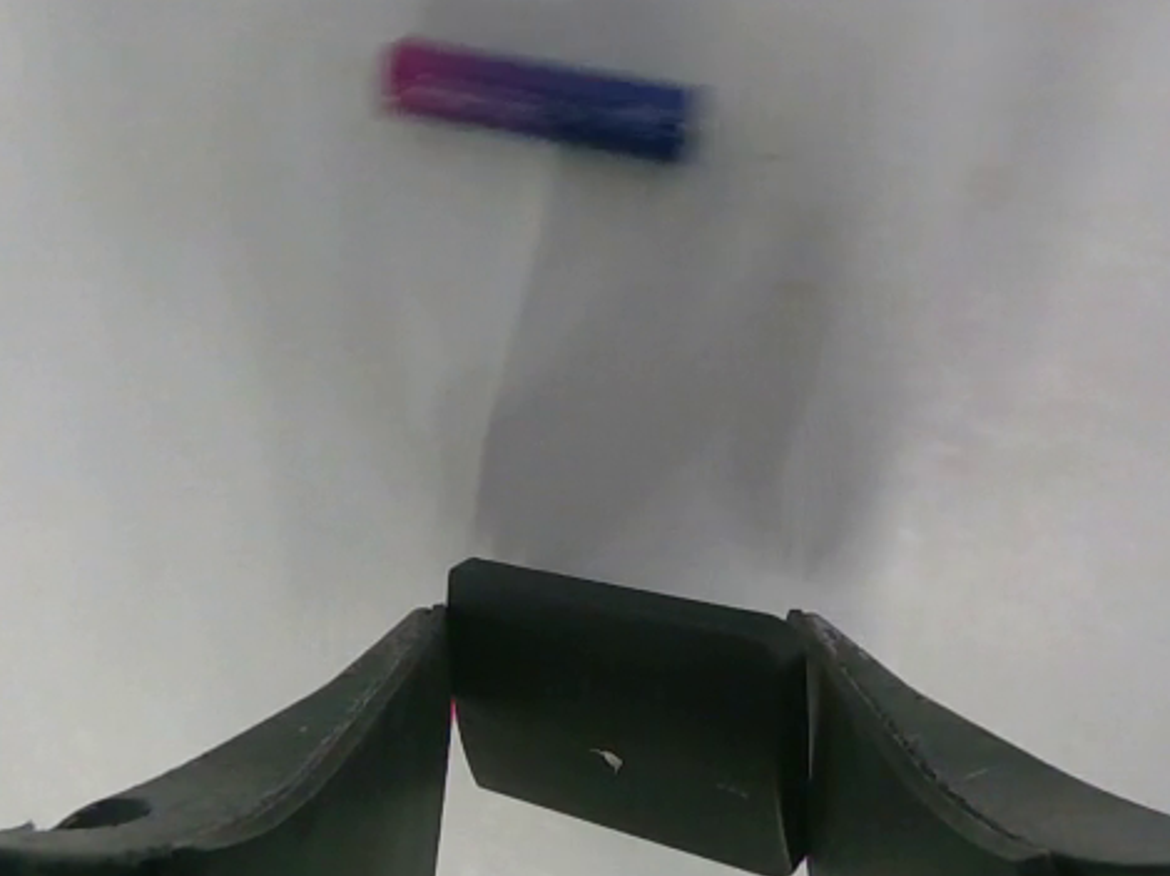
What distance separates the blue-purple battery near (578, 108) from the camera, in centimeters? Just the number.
13.0

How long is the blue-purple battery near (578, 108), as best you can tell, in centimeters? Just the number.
4.3

